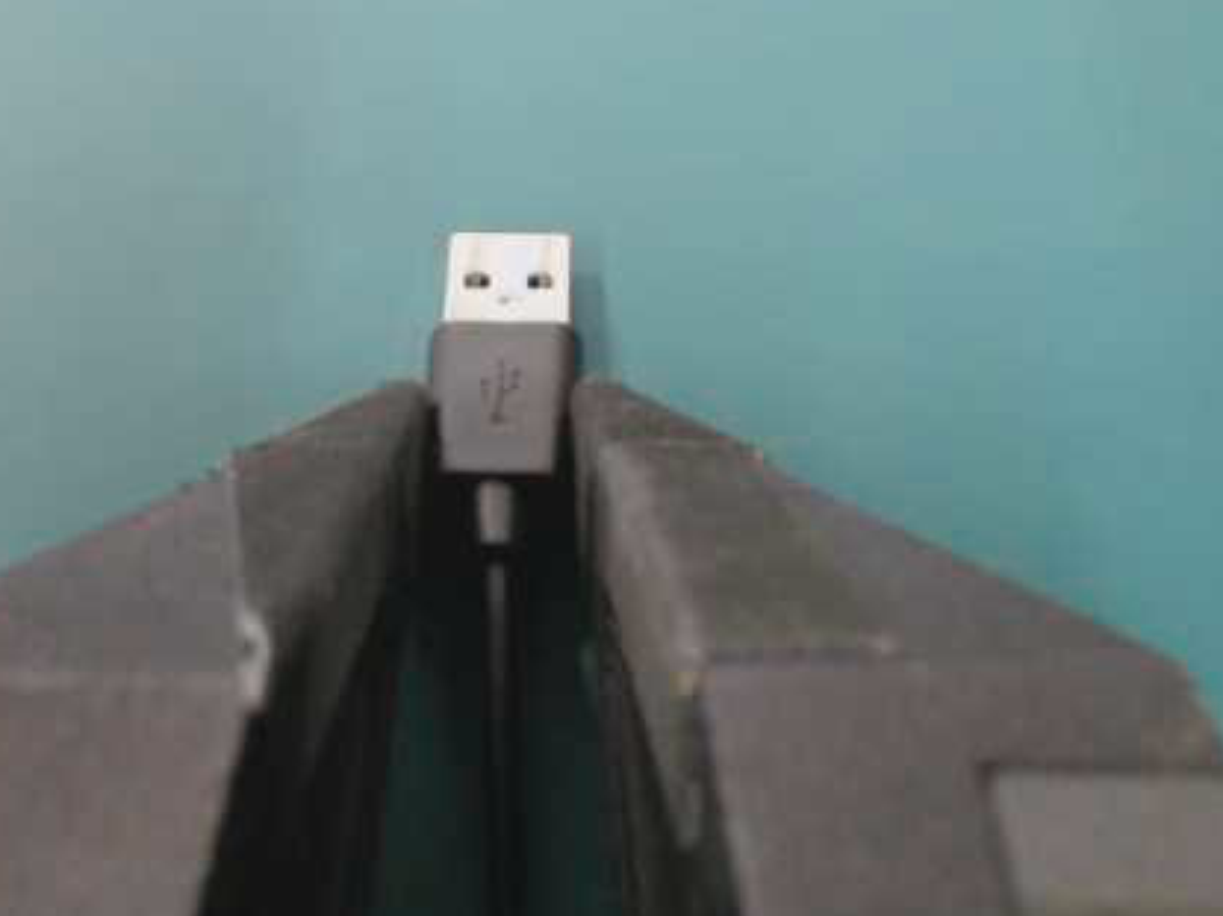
How wide does the USB @ (505, 322) measure? Give it in centimeters. Number only. 1.2
What depth would a depth sensor at the camera report for the USB @ (505, 322)? Give it in centimeters. Number only. 17.2
